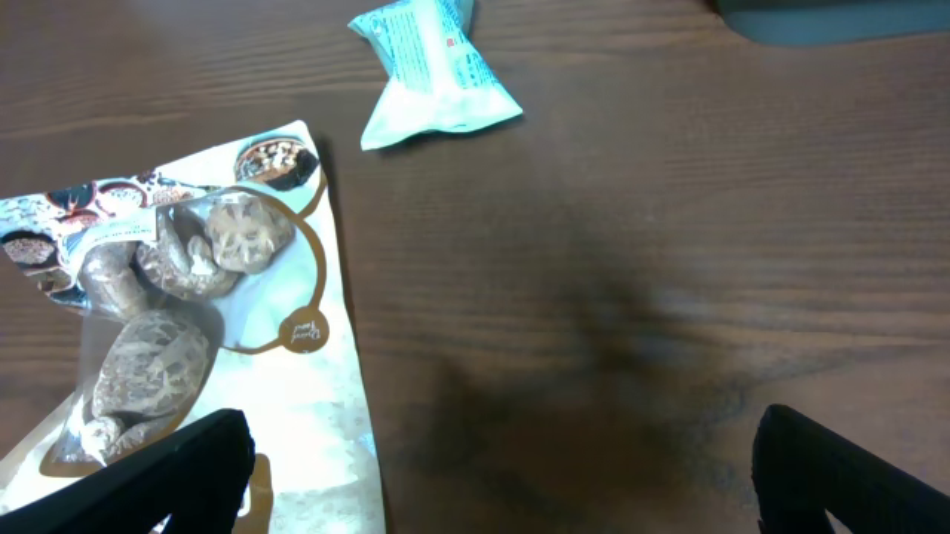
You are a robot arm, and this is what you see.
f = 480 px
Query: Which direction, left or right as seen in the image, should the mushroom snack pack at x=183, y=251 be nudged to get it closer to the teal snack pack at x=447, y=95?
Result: Right.
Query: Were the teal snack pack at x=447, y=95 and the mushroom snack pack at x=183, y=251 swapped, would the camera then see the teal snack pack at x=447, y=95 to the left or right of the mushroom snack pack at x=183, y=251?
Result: Left.
